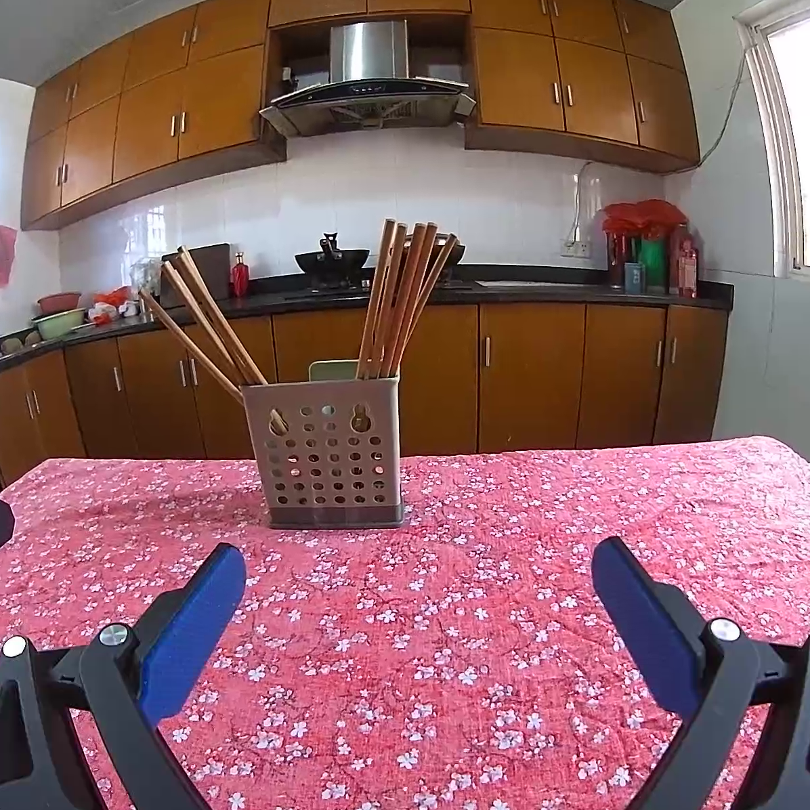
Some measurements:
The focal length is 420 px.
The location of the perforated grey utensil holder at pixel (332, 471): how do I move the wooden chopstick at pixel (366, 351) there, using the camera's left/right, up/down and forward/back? 3.6 cm to the left; 9.6 cm down; 4.8 cm forward
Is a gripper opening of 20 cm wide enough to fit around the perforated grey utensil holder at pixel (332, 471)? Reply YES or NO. YES
